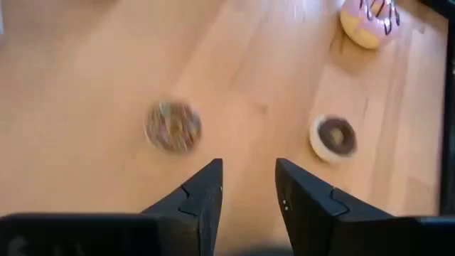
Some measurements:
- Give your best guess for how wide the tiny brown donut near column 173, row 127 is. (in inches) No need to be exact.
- It measures about 2 inches.
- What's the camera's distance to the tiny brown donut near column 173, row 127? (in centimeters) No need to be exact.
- I'd say 22 centimeters.
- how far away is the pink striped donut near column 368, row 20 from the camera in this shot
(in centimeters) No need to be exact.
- The pink striped donut near column 368, row 20 sits about 28 centimeters away.
